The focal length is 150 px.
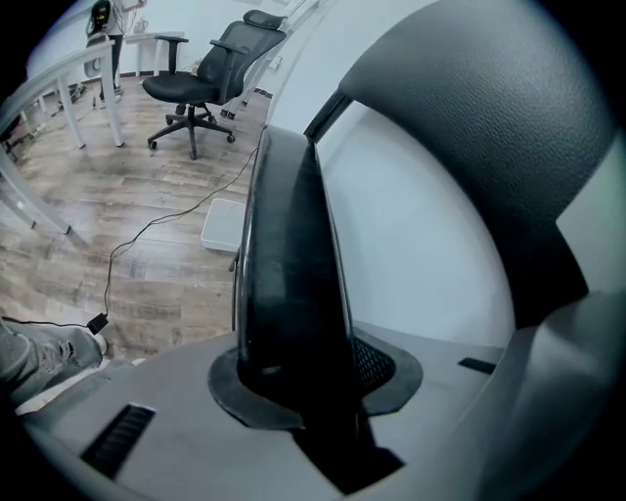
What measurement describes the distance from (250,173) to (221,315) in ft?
3.126

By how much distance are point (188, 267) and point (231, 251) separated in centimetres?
23.8

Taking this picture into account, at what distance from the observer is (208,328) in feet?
1.855

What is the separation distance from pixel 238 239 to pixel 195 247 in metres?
0.240

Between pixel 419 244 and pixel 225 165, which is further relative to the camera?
pixel 225 165

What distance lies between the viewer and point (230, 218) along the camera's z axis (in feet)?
2.347

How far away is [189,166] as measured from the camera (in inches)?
29.23

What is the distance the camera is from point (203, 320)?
567mm

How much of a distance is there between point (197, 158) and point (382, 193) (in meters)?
1.261

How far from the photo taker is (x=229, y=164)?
907 millimetres

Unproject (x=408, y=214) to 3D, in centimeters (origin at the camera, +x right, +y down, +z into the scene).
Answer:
(6.3, -2.3, 8.7)

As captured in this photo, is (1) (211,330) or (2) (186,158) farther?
(2) (186,158)

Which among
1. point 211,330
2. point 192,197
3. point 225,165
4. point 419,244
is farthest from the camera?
point 225,165

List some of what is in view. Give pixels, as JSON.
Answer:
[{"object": "office chair", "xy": [209, 68]}]

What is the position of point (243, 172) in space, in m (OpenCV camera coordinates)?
(-0.507, -0.556, 0.947)

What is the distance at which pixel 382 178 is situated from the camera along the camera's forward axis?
103 mm

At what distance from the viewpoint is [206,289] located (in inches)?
24.52

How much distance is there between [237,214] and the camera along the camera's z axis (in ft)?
2.428
